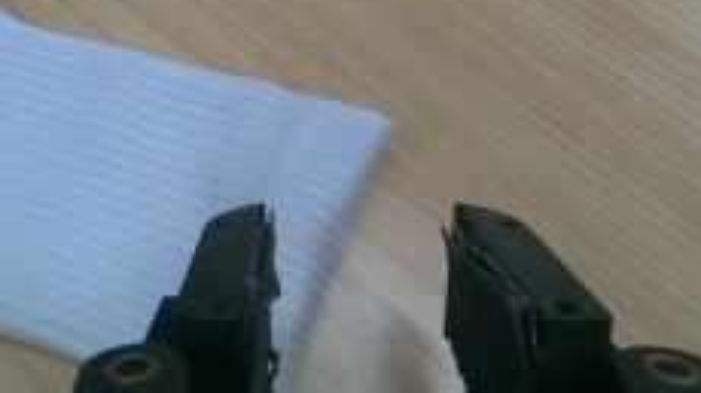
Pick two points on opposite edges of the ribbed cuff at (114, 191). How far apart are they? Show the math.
Physical size ≈ 6.9 cm
Edges: (69, 355), (152, 58)
Apparent size = √((152 − 69)² + (355 − 58)²) = 308 px
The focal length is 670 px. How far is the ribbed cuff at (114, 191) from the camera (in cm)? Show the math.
Depth = focal length × physical size / apparent size = 670 × 6.9 / 308 = 15.0 cm
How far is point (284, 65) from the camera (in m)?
0.161
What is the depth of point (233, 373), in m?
0.073
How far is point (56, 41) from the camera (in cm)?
15.9
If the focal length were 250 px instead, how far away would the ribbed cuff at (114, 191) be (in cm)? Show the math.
Depth = focal length × physical size / apparent size = 250 × 6.9 / 308 = 5.6 cm
